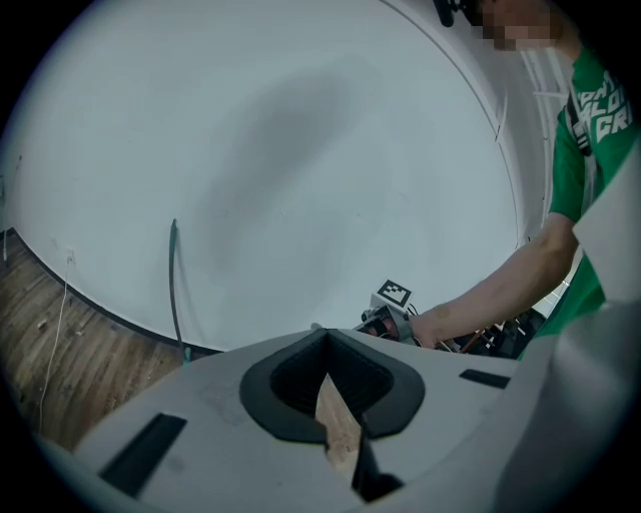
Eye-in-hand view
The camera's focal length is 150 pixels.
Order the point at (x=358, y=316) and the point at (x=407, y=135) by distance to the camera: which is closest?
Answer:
The point at (x=407, y=135).
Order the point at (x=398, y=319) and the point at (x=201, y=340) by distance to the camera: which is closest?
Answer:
The point at (x=398, y=319).
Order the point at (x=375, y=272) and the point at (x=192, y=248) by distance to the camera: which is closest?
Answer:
The point at (x=192, y=248).
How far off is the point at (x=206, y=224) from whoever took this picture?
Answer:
42.8 cm.
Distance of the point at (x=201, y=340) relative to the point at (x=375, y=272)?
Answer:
97.7 cm.
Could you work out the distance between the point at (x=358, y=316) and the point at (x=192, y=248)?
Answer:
85.2 cm.
